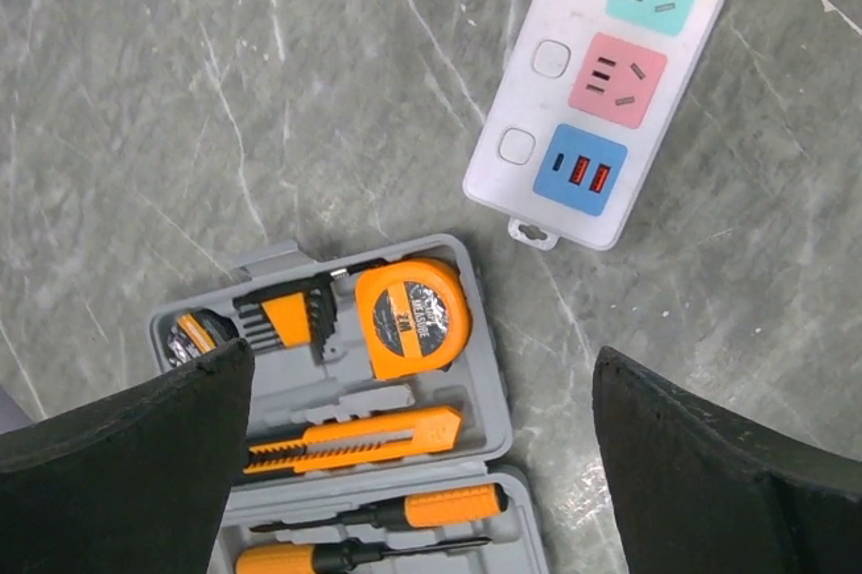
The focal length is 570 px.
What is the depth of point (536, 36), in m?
0.259
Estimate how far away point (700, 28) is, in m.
0.243
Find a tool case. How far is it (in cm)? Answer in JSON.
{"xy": [317, 388], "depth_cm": 33.1}
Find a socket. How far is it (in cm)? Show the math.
Location: (623, 66)
Endpoints: (604, 117), (631, 43)
Size in the image = √((631 − 604)² + (117 − 43)²) = 79 px
True size ≈ 3.4 cm
Depth = focal length × true size / size in the image = 570 × 3.4 / 79 = 24.5 cm
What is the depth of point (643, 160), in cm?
25.5
